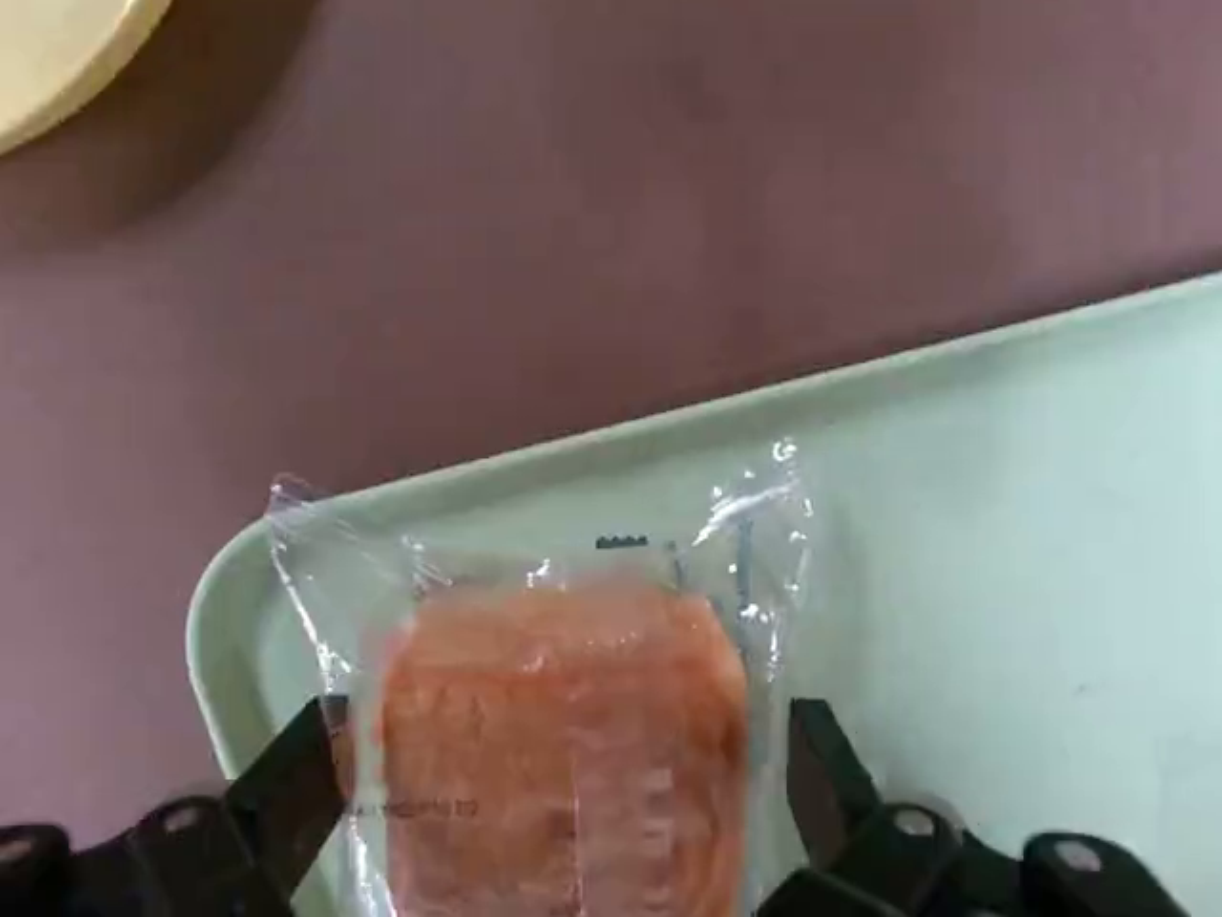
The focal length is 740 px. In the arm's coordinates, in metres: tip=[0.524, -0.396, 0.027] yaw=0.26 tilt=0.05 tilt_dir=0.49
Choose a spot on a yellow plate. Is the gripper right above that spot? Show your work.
Yellow plate: pixel (65, 48)
Going straight down, the gripper lands at: (575, 709)
Error right in the picture ≈ -0.106 m
Error up in the picture ≈ 0.139 m
Picture right, in the arm's axes = (cos(yaw), sin(yaw)) = (cos(0.26), sin(0.26)) = (0.966, 0.257)
Picture up, in the arm's axes = (-sin(yaw), cos(yaw)) = (-0.257, 0.966)
Move = error right · picture right + error up · picture up = -0.106 · (0.966, 0.257) + 0.139 · (-0.257, 0.966) = (-0.138, 0.107) m
Goal = tip + move = (0.524, -0.396) + (-0.138, 0.107) = (0.386, -0.289) m
Length of the move = √((-0.138)² + 0.107²) = 0.175 m
Lined up (within 0.02 m)? 0.175 ≥ 0.02, so no
